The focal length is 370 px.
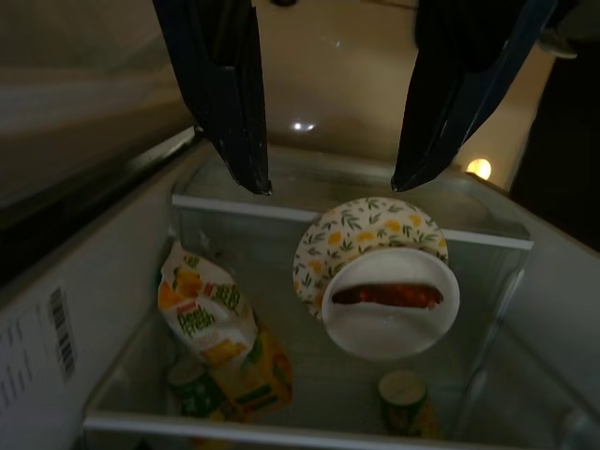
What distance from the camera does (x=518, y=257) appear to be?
0.350m

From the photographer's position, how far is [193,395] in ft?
1.045

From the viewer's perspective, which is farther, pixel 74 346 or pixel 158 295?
pixel 158 295

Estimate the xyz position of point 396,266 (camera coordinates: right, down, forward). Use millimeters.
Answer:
(84, 31, 332)

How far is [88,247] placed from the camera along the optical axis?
19.4 centimetres

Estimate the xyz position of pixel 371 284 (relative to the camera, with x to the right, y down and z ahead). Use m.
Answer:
(0.062, 0.047, 0.332)

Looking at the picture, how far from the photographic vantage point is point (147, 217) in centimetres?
26.3

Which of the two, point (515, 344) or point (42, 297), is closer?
point (42, 297)

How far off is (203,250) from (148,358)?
0.318 feet

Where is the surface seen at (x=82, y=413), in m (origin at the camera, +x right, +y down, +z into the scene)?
(-0.120, 0.099, 0.201)

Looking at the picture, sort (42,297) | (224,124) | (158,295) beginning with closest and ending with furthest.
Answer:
(224,124) < (42,297) < (158,295)

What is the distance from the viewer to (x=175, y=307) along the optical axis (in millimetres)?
285

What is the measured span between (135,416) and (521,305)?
1.089 ft

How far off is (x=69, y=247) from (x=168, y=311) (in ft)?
0.378

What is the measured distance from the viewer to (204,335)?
0.944 ft

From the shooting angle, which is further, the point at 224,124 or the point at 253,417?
the point at 253,417

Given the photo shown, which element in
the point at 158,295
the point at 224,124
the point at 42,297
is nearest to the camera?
the point at 224,124

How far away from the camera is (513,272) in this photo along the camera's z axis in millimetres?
356

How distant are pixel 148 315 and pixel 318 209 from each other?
161mm

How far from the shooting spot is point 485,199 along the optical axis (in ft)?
1.414

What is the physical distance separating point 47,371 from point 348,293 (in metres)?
0.226

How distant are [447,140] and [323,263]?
0.259 metres

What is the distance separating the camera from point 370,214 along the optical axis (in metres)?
0.318
